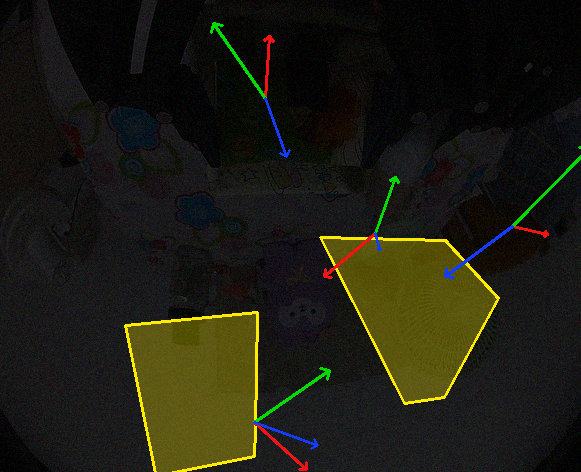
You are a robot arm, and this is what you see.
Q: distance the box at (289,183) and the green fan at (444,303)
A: 305 mm
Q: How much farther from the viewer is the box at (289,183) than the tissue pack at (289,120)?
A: 110 mm
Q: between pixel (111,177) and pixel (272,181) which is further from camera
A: pixel (111,177)
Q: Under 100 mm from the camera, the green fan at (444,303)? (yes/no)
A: no
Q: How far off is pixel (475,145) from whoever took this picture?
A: 275 mm
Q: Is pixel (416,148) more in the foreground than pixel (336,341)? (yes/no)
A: yes
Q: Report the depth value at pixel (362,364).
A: 442 mm
